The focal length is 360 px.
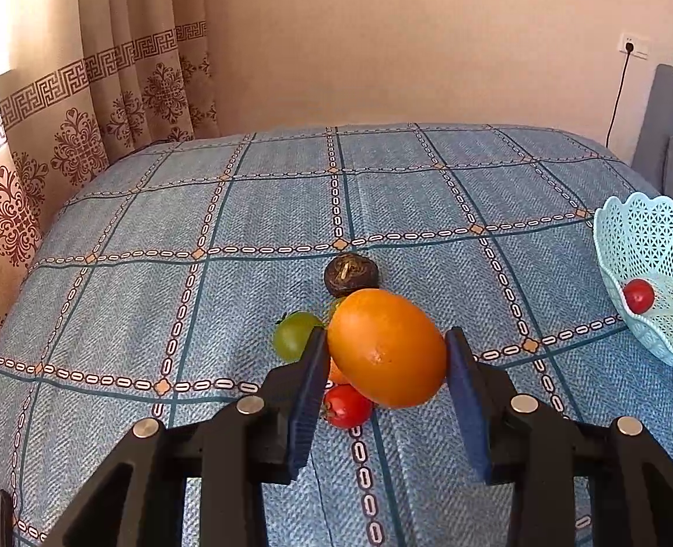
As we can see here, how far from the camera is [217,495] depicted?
0.056 metres

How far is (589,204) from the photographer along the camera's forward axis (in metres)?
0.315

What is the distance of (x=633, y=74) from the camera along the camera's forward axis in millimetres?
885

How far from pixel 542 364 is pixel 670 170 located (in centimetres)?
145.0

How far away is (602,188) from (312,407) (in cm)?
43.2

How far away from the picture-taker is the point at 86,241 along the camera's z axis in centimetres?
31.8

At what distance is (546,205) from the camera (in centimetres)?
32.6

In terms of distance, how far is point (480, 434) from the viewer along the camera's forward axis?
0.234ft

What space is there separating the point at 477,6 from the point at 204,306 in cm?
114.2

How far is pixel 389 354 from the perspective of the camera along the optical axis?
0.341ft

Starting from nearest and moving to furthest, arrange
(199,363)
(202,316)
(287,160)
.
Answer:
1. (199,363)
2. (202,316)
3. (287,160)

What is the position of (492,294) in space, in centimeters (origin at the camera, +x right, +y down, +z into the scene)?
(11.7, 1.7, 25.4)

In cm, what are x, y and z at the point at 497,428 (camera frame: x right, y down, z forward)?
(3.6, 3.7, 7.1)

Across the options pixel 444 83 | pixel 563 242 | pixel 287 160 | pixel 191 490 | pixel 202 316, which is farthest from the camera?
pixel 444 83

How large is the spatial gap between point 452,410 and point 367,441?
5.3cm

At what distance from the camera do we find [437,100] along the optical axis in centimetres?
104.9

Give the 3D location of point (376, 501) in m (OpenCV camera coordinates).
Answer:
(0.017, 0.120, 0.160)

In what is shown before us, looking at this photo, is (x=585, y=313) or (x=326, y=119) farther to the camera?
(x=326, y=119)

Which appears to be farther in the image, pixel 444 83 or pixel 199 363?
pixel 444 83

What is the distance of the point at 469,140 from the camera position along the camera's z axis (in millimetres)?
458

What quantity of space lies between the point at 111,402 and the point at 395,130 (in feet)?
1.594

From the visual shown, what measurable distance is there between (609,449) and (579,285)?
240 mm

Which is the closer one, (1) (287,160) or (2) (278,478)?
(2) (278,478)
